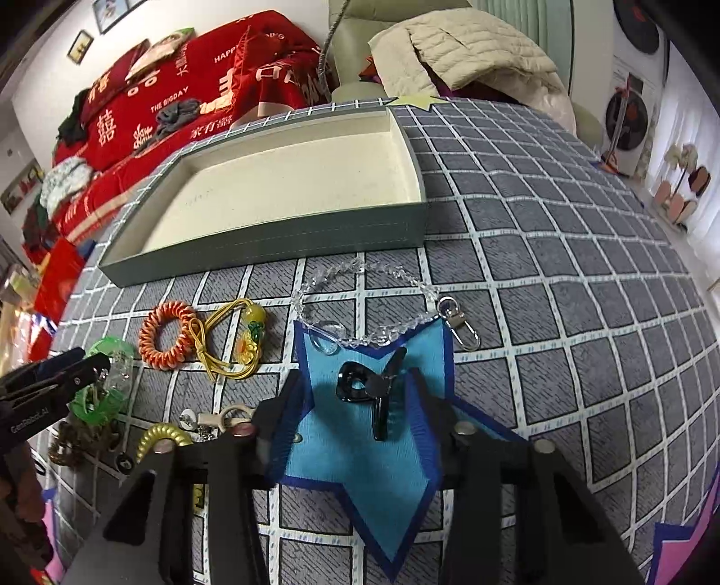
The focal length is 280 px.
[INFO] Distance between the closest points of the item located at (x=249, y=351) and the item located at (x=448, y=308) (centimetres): 9.5 cm
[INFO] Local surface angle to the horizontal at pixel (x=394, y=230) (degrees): 90 deg
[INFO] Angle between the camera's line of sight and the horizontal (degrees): 54 deg
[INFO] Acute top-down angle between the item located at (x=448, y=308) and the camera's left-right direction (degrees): 69 deg
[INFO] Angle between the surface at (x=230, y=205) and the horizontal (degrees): 1 deg
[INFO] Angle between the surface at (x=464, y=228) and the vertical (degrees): 90 deg
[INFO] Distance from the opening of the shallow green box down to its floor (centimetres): 3.2 cm
